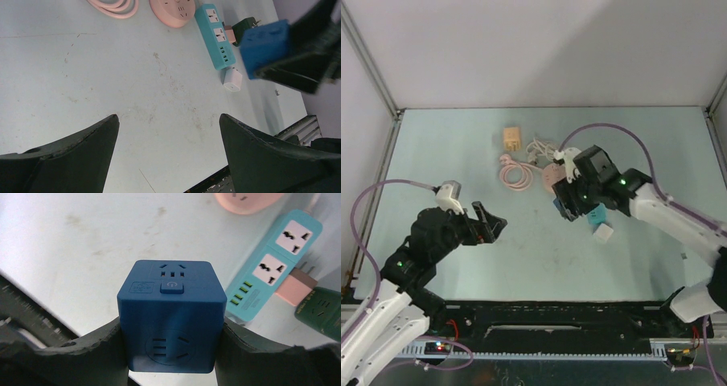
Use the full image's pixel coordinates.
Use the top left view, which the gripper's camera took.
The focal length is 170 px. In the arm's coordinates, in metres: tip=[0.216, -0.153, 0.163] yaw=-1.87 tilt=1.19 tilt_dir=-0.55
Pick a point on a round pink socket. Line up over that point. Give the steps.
Round pink socket: pixel (172, 10)
Where the gripper would land: (119, 127)
Gap right in the picture: about 0.084 m
Gap up in the picture: about 0.238 m
Picture right, in the arm's axes = (cos(yaw), sin(yaw)) = (cos(-1.87), sin(-1.87)) = (-0.295, -0.956)
Picture up, in the arm's axes = (-sin(yaw), cos(yaw)) = (0.956, -0.295)
Move = gap right * picture right + gap up * picture up = 0.084 * (-0.295, -0.956) + 0.238 * (0.956, -0.295) = (0.203, -0.151) m
New position = tip + move = (0.216, -0.153) + (0.203, -0.151) = (0.419, -0.304) m
Distance to move = sqrt(0.203^2 + (-0.151)^2) = 0.253 m
Lined up already (within 0.02 m)? 0.253 >= 0.02, so no
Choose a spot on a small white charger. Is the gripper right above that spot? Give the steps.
Small white charger: pixel (233, 79)
Where the gripper would land: (119, 127)
Gap right in the picture: about 0.256 m
Gap up in the picture: about 0.121 m
Picture right, in the arm's axes = (cos(yaw), sin(yaw)) = (cos(-1.87), sin(-1.87)) = (-0.295, -0.956)
Picture up, in the arm's axes = (-sin(yaw), cos(yaw)) = (0.956, -0.295)
Move = gap right * picture right + gap up * picture up = 0.256 * (-0.295, -0.956) + 0.121 * (0.956, -0.295) = (0.040, -0.280) m
New position = tip + move = (0.216, -0.153) + (0.040, -0.280) = (0.256, -0.433) m
Distance to move = sqrt(0.040^2 + (-0.280)^2) = 0.283 m
Lined up (within 0.02 m)? 0.283 >= 0.02, so no
